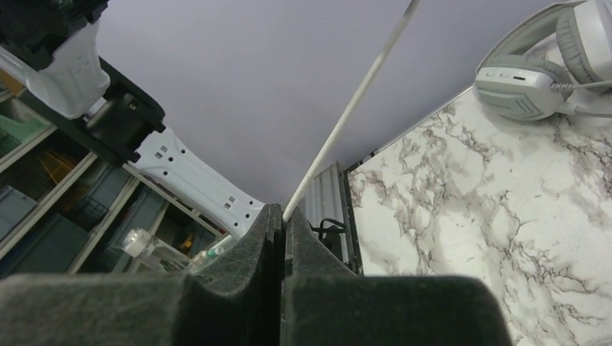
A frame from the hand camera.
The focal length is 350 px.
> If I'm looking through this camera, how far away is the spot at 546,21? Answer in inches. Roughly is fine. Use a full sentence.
In camera coordinates, the spot at 546,21 has a depth of 20 inches.
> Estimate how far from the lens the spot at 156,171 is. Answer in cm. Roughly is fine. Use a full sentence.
The distance between the lens and the spot at 156,171 is 41 centimeters.
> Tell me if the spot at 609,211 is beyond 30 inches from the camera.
No.
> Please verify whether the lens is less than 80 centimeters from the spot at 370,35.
Yes.
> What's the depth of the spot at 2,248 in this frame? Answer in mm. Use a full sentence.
Along the camera's viewing axis, the spot at 2,248 is 1640 millimeters out.
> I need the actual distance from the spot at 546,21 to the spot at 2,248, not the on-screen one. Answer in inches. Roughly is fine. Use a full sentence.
distance from the spot at 546,21 to the spot at 2,248 is roughly 88 inches
